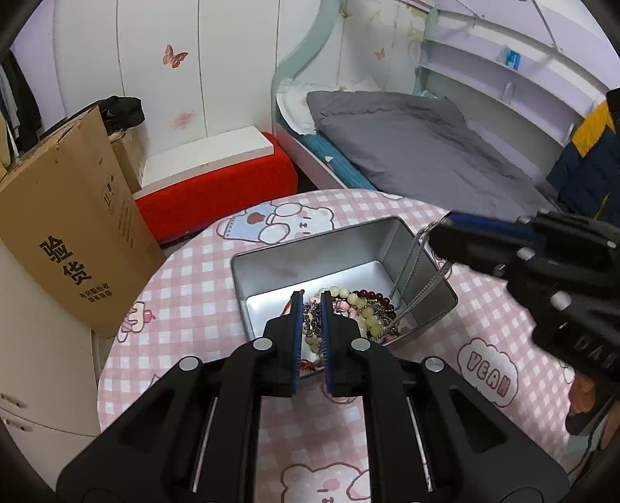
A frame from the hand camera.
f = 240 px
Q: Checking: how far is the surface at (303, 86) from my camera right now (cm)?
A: 111.7 cm.
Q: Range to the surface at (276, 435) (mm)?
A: 132 mm.
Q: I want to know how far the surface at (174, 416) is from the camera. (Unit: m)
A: 0.041 m.
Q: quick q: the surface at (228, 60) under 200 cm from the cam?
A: Yes.
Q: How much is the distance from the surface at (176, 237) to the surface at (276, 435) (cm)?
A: 111.4 cm.
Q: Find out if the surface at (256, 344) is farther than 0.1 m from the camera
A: No.
